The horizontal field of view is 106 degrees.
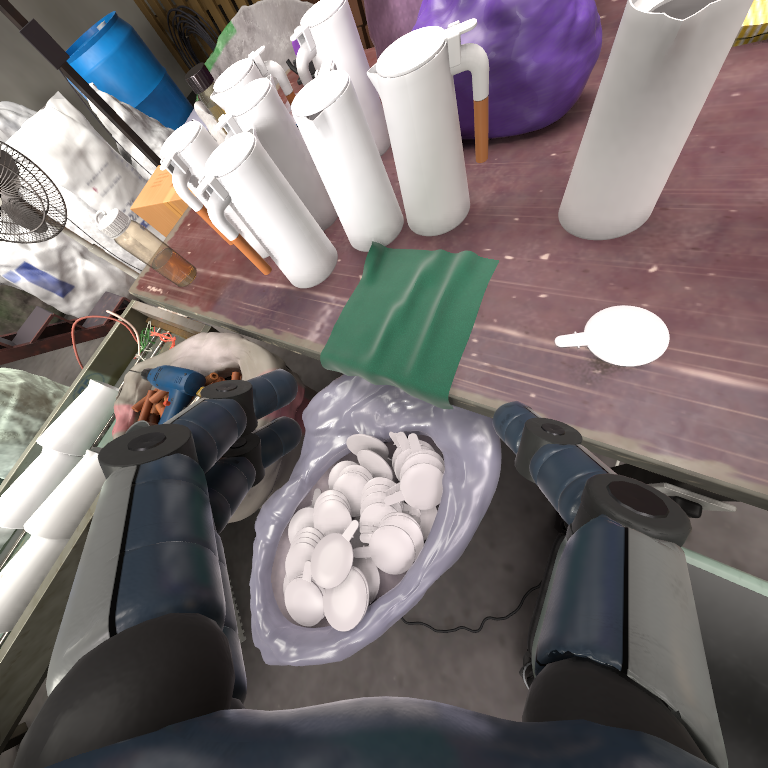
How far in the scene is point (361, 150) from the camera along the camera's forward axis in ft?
1.537

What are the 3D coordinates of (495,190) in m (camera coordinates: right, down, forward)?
(0.225, -0.390, 0.575)

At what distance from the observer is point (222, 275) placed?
0.780 m

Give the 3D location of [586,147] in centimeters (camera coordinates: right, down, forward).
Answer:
(27.7, -32.4, 39.0)

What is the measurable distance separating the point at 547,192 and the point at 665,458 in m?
0.487

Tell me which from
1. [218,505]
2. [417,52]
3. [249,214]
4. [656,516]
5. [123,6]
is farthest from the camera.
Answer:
[123,6]

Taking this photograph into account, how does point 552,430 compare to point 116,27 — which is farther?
point 116,27

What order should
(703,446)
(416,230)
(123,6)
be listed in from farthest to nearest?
(123,6)
(416,230)
(703,446)

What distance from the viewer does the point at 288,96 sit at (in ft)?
2.129

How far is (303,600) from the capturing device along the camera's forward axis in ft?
1.959

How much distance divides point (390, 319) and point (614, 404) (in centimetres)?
36.2

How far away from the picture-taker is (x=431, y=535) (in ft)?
1.712

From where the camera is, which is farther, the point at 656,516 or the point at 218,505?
the point at 218,505

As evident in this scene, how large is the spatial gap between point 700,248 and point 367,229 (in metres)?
0.532

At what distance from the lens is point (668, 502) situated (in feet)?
0.229

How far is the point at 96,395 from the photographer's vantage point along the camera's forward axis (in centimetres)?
100.4

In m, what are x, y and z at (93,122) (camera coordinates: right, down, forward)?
(-2.807, -2.527, 2.754)

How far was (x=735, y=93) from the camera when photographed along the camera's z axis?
1.576ft

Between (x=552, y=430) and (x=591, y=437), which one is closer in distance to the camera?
(x=552, y=430)

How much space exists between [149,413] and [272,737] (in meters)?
1.009

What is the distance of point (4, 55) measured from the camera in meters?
2.268

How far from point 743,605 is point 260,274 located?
1264mm

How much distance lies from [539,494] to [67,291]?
9.770 ft
